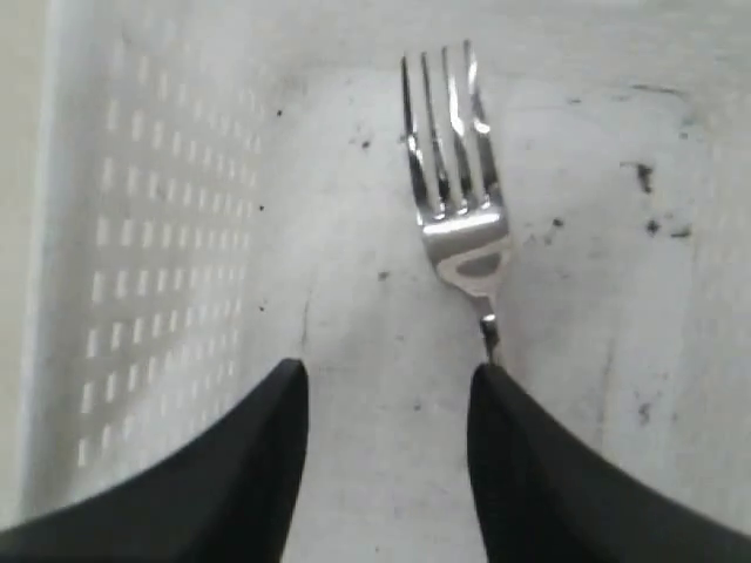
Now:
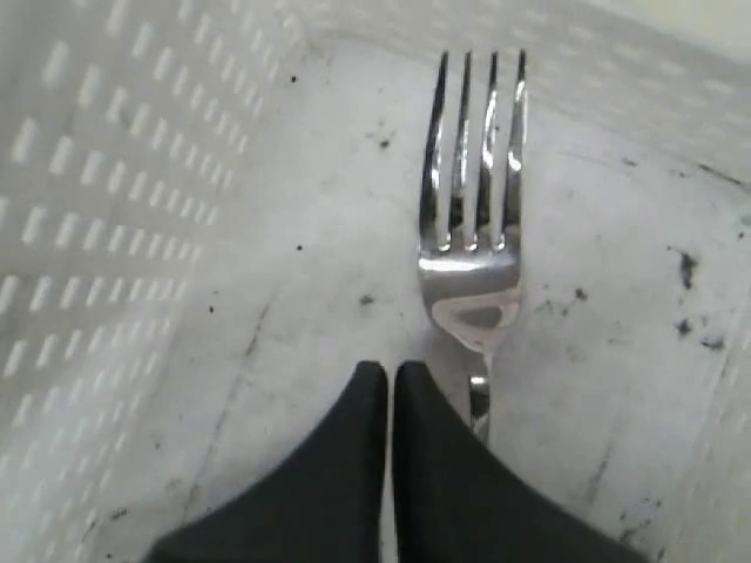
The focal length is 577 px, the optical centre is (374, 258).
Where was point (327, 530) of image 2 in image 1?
on the gripper
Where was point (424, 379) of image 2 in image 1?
on the gripper
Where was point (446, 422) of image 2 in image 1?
on the gripper
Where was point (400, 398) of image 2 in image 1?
on the gripper
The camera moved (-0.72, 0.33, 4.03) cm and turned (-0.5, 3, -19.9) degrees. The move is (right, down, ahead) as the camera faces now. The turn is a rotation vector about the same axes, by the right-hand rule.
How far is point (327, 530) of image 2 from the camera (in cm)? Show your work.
Same point in image 1: it moves with the camera, so can't triangulate
Depth ~ 5.9 cm
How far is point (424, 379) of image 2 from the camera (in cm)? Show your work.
Same point in image 1: it moves with the camera, so can't triangulate
Depth ~ 10.7 cm
